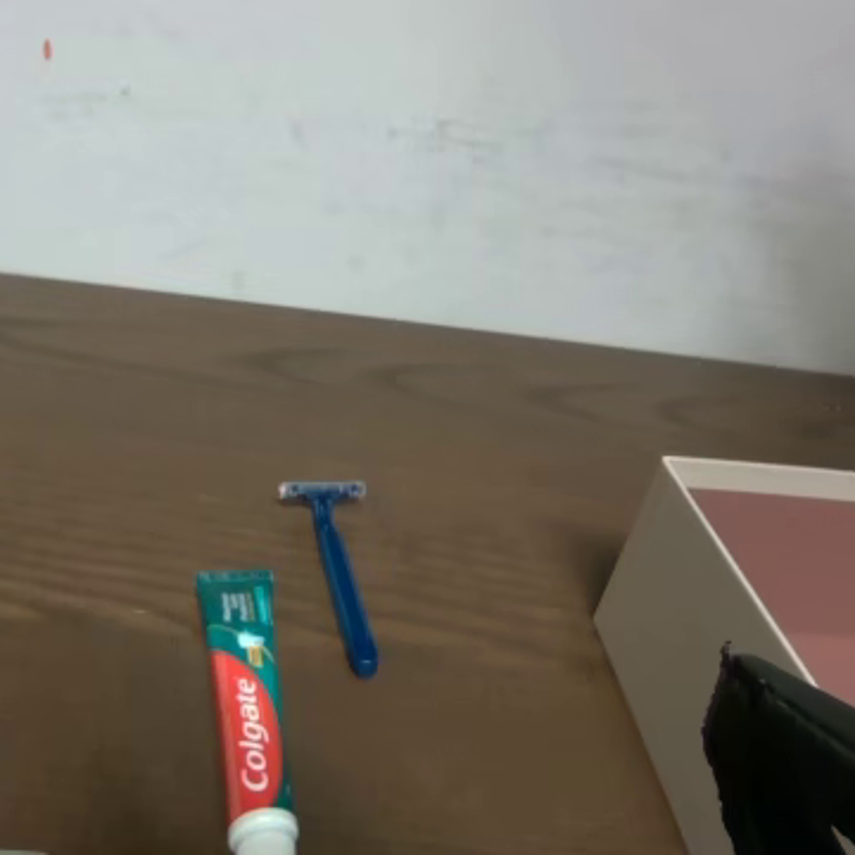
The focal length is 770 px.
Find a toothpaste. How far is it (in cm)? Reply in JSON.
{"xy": [233, 592], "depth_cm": 32.6}
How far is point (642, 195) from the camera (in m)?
0.566
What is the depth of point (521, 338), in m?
0.625
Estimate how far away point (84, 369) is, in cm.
49.6
